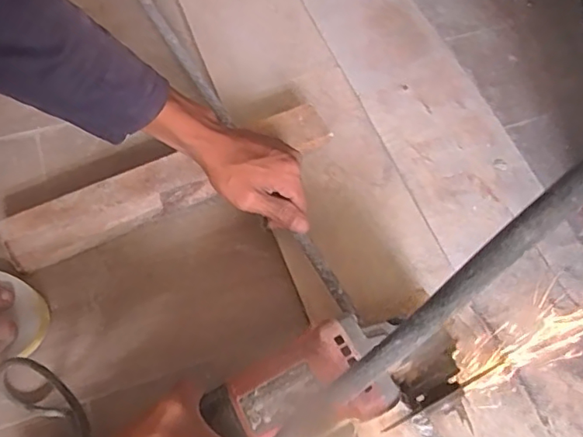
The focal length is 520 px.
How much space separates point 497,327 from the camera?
0.484 meters

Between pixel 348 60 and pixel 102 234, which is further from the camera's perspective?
pixel 348 60

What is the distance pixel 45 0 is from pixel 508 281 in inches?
18.21

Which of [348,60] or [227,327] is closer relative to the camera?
[227,327]

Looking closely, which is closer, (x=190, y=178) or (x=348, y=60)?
(x=190, y=178)

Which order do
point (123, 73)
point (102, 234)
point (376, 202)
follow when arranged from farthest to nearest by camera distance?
point (376, 202) > point (102, 234) > point (123, 73)

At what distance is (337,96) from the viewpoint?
607 mm

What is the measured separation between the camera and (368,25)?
26.53 inches

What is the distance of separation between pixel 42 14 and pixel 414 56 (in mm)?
453

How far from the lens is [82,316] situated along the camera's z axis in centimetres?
45.2

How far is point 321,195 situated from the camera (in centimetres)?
54.0

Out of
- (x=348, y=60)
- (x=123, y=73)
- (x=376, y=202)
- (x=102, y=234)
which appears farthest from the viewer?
(x=348, y=60)

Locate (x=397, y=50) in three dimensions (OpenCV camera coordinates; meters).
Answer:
(0.131, -0.209, 0.659)

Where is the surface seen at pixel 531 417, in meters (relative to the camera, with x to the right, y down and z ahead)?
(0.201, 0.167, 0.450)

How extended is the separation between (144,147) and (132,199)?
0.099m

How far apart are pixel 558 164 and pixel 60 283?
553 millimetres

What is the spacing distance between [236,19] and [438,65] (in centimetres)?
25.5

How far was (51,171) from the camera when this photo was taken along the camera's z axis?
528 mm

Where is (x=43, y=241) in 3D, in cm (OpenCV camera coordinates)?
(-22.4, 2.1, 46.0)

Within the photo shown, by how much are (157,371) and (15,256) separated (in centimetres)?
16.7

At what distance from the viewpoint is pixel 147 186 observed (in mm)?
488

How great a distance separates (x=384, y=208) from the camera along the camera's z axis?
0.543m

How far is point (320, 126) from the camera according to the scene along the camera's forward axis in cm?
53.2
